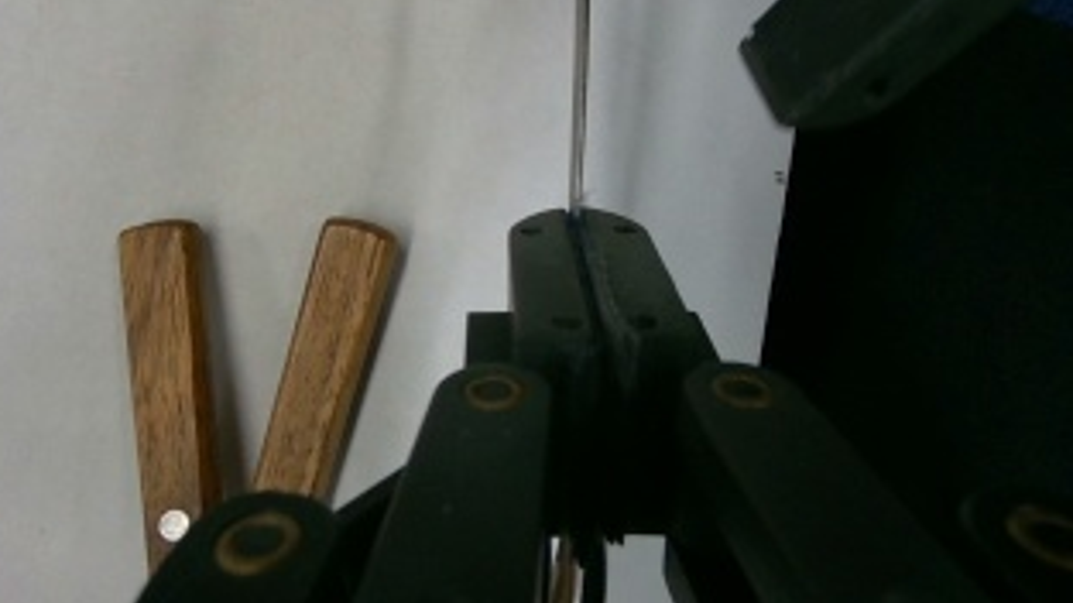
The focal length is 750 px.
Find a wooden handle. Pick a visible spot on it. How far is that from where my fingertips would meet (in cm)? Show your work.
Where the fingertips would meet: at (573, 269), depth ≈ 11.4 cm
Wooden handle: at (347, 289), depth ≈ 15.6 cm
Ahead = object depth − fingertip depth = 15.6 − 11.4 = 4.2 cm
Right of the fingertips ≈ -4.4 cm
Down from the fingertips ≈ 0.7 cm
Straight-line distance = √(ahead² + right² + down²) = √(4.2² + (-4.4)² + 0.7²) = 6.1 cm
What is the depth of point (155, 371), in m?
0.150
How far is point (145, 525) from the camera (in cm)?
14.6
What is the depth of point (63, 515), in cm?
16.0
